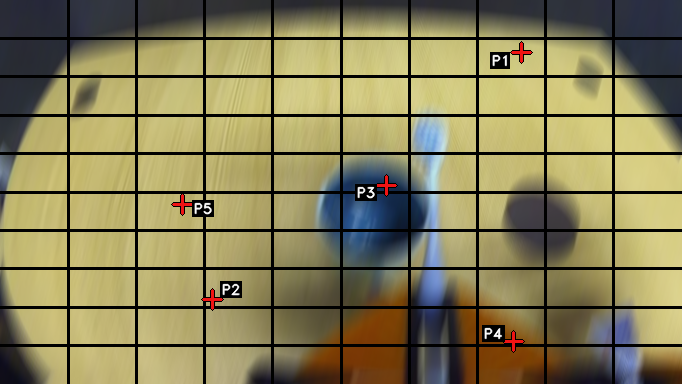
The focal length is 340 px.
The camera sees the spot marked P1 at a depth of 46 cm.
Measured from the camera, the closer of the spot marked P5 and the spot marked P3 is the spot marked P3.
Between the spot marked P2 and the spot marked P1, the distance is 61 cm.
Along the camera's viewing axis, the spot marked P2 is 29 cm out.
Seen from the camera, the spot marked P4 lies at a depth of 9 cm.
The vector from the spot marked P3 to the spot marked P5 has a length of 22 cm.
